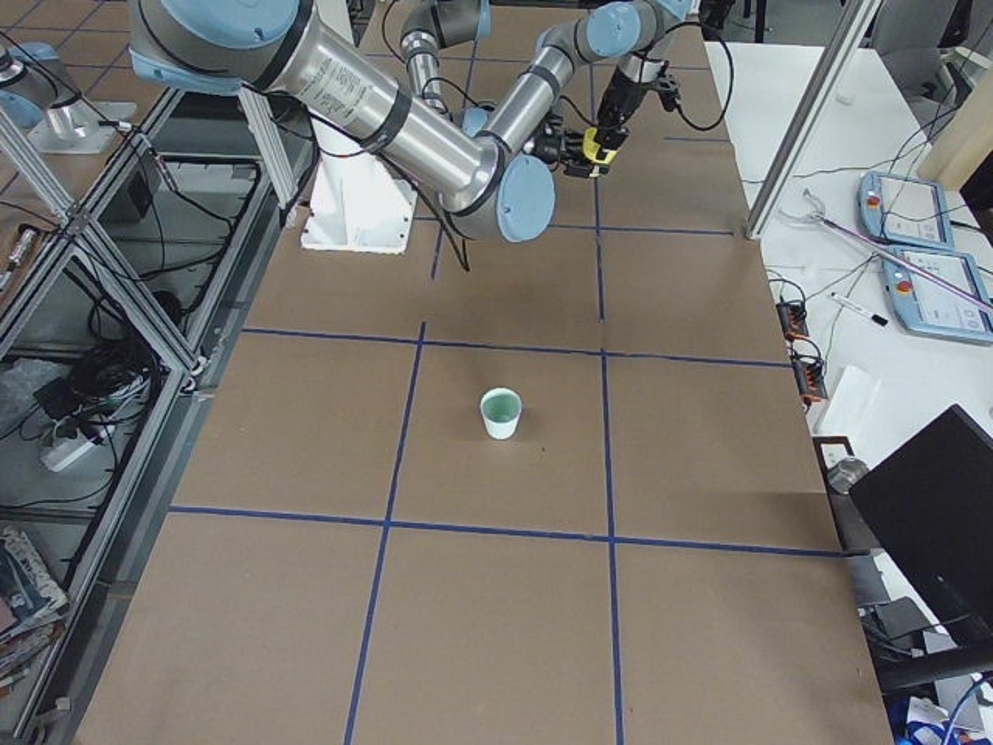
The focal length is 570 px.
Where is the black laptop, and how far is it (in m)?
(928, 505), 0.828 m
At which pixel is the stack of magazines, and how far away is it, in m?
(31, 602), 1.518 m
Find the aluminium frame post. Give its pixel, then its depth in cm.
(840, 56), 105.6 cm
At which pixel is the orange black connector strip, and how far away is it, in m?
(809, 373), 1.281 m
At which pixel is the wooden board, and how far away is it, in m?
(964, 143), 1.599 m
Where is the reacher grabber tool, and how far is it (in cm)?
(889, 253), 151.8 cm
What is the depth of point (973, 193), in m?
1.780
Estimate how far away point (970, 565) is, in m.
0.795
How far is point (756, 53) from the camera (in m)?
2.183
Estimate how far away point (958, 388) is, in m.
1.312
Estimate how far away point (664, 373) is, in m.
1.209
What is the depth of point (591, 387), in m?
1.189
